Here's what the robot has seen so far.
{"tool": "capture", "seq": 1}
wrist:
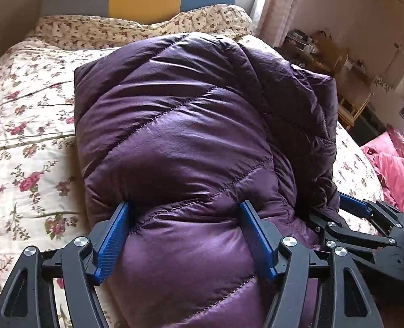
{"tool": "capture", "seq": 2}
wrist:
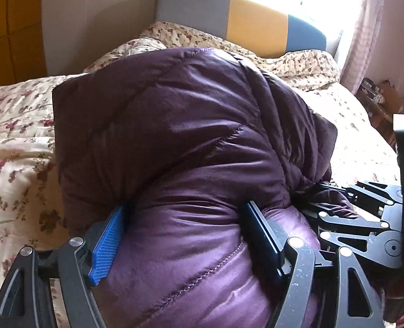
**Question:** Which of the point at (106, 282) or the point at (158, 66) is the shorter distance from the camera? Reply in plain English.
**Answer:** The point at (106, 282) is nearer the lens.

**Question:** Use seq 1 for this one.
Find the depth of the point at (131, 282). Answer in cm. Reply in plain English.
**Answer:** I'd say 8.6 cm.

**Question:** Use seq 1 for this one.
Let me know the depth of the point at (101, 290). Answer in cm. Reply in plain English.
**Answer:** It's 11.1 cm away.

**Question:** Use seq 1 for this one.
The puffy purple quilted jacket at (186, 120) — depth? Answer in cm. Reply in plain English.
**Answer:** Depth: 11.8 cm.

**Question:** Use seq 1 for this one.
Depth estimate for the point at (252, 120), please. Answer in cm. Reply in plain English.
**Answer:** Roughly 13.8 cm.

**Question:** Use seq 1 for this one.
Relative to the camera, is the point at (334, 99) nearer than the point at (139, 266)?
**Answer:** No

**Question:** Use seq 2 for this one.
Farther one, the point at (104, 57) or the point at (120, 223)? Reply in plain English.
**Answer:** The point at (104, 57) is further.

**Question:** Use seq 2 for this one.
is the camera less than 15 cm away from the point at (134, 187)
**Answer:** Yes

